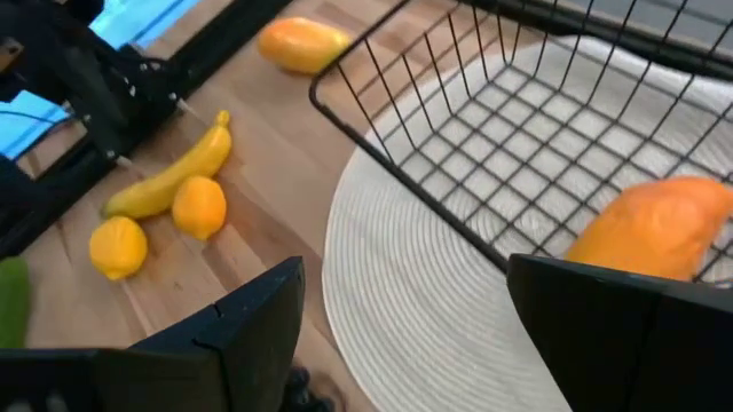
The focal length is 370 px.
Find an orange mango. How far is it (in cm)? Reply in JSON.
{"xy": [653, 229], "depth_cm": 22.2}
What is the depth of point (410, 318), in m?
0.288
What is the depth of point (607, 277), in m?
0.073
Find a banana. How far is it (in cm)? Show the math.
Pixel: (172, 177)
Opposite edges: (125, 216), (230, 133)
Apparent size = √((230 - 125)² + (216 - 133)²) = 134 px
Actual size ≈ 14.9 cm
Depth = focal length × actual size / apparent size = 370 × 14.9 / 134 = 41.1 cm
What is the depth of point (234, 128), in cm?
45.6
